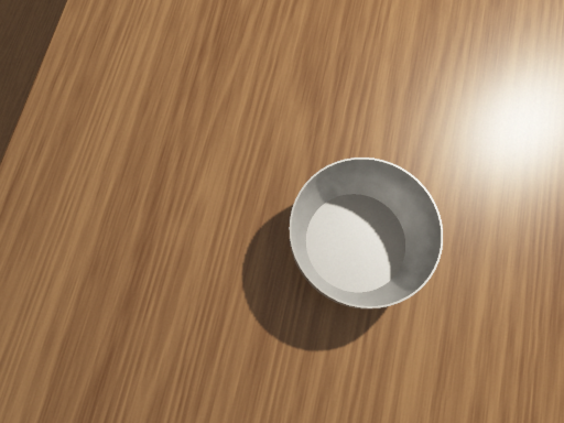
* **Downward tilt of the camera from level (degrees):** 74°
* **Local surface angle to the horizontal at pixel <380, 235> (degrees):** 0°
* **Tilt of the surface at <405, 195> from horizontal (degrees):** 70°
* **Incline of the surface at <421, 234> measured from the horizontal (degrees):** 64°
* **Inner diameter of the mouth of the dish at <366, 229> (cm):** 9.1 cm
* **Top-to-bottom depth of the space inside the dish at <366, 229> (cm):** 3.5 cm
